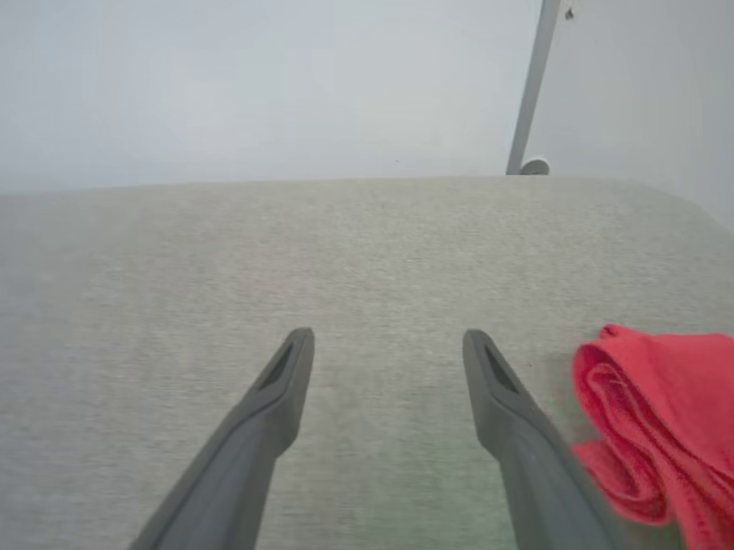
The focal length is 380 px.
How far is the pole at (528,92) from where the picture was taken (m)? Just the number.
0.436
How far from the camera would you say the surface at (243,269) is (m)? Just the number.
0.257
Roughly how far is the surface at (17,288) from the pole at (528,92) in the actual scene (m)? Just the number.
0.517
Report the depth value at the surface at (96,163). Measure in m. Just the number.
0.501
